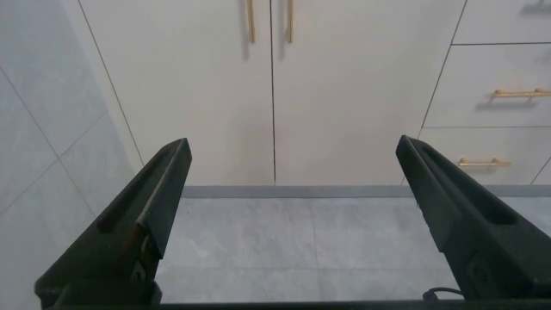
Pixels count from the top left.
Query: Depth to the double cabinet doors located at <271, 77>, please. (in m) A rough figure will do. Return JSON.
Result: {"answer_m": 0.68}
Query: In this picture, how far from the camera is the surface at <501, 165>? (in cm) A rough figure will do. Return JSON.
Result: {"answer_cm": 87}
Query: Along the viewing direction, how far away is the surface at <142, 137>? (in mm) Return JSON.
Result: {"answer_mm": 793}
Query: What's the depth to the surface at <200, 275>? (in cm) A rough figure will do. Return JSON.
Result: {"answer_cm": 80}
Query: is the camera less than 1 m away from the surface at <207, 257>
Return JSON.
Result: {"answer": true}
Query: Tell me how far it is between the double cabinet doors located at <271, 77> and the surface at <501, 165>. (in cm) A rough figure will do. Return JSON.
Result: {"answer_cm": 79}
